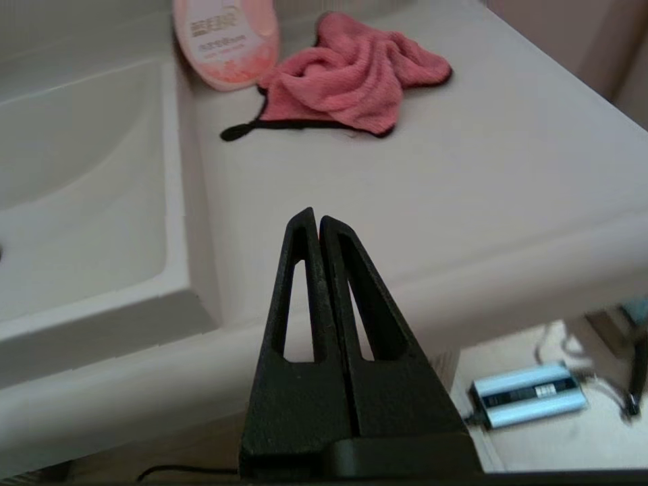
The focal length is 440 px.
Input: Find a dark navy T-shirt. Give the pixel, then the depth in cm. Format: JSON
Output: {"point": null, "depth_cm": null}
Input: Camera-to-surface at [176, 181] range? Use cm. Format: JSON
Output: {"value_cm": 33.9}
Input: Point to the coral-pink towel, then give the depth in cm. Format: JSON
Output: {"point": [353, 73], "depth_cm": 40.6}
